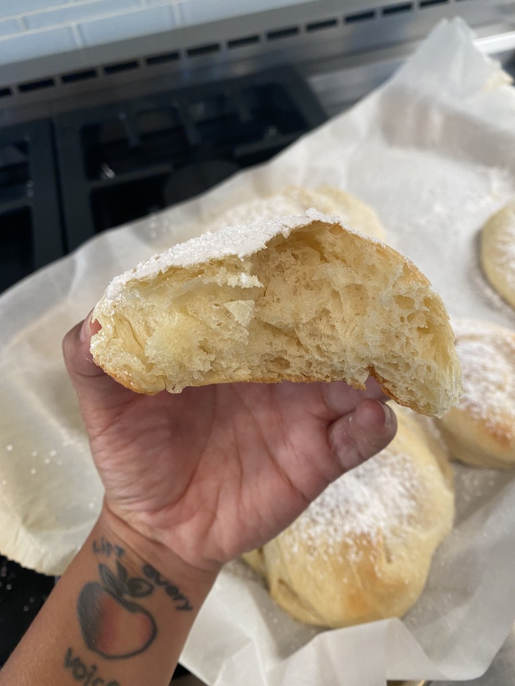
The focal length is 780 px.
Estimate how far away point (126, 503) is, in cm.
30.1
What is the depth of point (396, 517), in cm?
33.2
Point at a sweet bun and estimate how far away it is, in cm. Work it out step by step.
Location: (281, 314)
Opposite edges: (96, 306), (448, 322)
Size in pixels = √((448 - 96)² + (322 - 306)²) = 352 px
Physical size ≈ 10.5 cm
Depth = focal length · physical size / size in pixels = 780 · 10.5 / 352 = 23.3 cm
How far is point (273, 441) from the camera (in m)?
0.31
